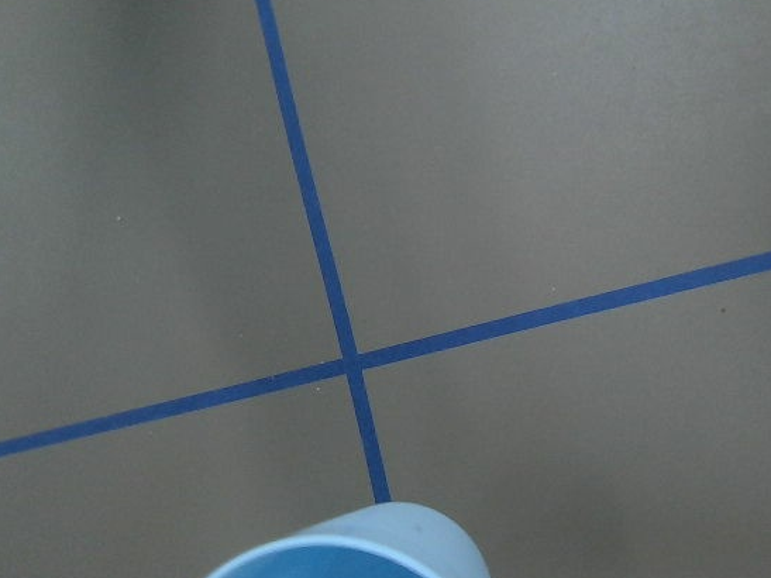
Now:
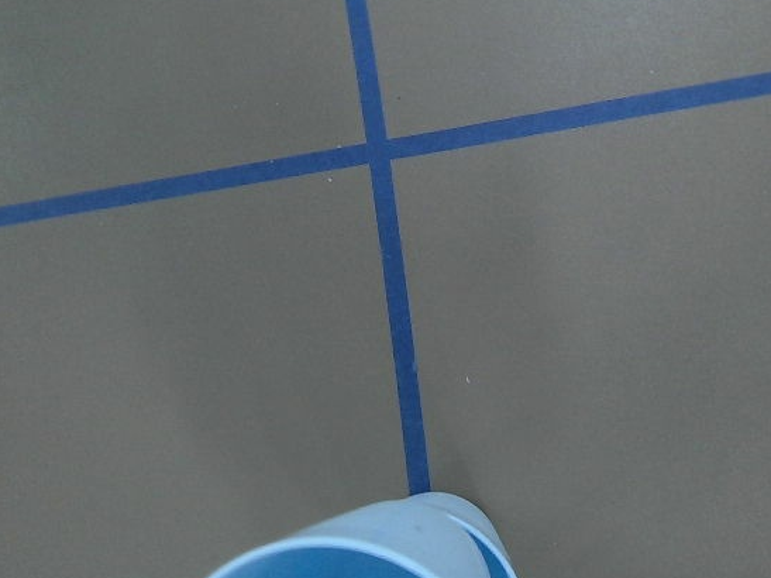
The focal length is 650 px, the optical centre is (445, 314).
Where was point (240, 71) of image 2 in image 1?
[241, 308]
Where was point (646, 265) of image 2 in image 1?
[563, 440]
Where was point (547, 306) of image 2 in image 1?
[491, 476]
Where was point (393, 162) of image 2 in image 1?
[365, 372]
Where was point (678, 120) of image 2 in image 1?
[578, 324]
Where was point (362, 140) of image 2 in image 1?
[339, 356]
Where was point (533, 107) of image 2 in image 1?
[466, 322]
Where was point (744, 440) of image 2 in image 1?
[650, 571]
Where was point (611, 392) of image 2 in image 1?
[546, 540]
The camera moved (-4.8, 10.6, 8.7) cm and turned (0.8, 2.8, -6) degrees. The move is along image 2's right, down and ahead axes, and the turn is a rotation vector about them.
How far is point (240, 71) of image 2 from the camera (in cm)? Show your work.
In image 1: (241, 308)
Lens distortion: small
Corrected for the turn = (241, 308) rotated by (-0.8, -2.8, 6) degrees = (207, 294)
Shift in y = 294 - 71 = 223 px
Pixels from centre = 294 - 314 = -20 px
Depth = (focal length × move down - pixels from centre × move ahead) / shift = (650 × 10.6 - (-20) × 8.7) / 223 = (6890 - (-174)) / 223 = 7064 / 223 = 31.7 cm
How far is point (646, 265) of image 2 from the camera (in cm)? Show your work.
In image 1: (563, 440)
Lens distortion: small
Corrected for the turn = (563, 440) rotated by (-0.8, -2.8, 6) degrees = (517, 458)
Shift in y = 458 - 265 = 193 px
Pixels from centre = 458 - 314 = 144 px
Depth = (focal length × move down - pixels from centre × move ahead) / shift = (650 × 10.6 - 144 × 8.7) / 193 = (6890 - 1252.8) / 193 = 5637.2 / 193 = 29.2 cm
